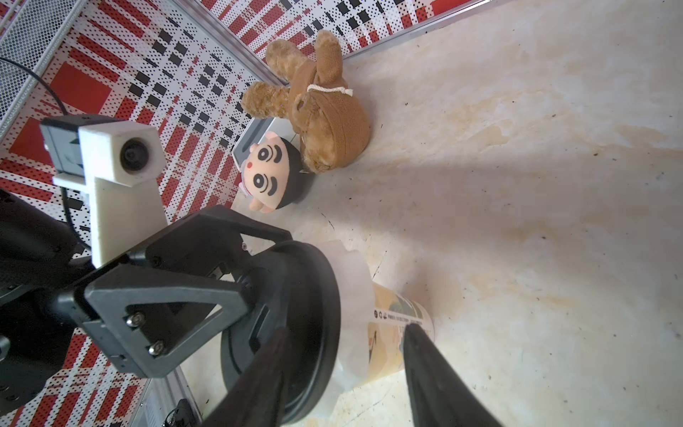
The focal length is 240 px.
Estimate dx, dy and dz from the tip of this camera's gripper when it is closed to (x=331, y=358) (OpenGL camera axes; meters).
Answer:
(-0.007, -0.015, -0.018)

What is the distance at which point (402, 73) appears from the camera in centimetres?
41.2

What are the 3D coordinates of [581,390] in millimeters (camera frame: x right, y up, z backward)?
(170, -121, -171)

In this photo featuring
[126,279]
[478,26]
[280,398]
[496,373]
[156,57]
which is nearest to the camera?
[280,398]

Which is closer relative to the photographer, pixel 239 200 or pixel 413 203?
pixel 413 203

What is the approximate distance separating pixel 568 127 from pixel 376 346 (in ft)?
0.88

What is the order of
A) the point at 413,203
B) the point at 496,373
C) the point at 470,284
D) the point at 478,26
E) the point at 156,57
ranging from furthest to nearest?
the point at 156,57 > the point at 478,26 > the point at 413,203 > the point at 470,284 > the point at 496,373

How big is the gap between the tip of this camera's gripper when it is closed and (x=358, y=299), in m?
0.04

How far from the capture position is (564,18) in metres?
0.28

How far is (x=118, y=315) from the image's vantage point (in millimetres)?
127

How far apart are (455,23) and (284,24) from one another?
39.7 cm

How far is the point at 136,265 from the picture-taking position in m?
0.14

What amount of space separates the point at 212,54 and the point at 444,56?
23.54 inches

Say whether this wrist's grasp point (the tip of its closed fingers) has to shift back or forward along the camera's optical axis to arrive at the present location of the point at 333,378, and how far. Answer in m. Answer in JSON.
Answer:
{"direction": "forward", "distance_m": 0.020}

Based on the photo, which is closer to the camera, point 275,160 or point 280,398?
point 280,398

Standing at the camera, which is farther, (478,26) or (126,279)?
(478,26)

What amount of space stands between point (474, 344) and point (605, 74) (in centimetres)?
27.2

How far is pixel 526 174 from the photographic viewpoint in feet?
0.79

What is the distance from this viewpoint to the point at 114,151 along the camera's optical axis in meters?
0.13

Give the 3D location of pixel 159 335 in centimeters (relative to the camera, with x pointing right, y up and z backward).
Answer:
(-11.1, -7.1, -14.4)

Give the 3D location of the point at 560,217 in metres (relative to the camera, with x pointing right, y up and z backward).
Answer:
(0.193, -0.006, -0.213)

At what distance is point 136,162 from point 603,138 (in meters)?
0.37

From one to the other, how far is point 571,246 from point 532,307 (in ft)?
0.19

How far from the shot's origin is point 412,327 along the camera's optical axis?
91 mm

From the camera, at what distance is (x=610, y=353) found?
16.9 cm

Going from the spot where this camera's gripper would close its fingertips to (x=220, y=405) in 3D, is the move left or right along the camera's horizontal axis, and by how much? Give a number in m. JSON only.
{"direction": "left", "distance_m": 0.031}

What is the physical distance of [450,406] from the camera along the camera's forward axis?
0.193ft
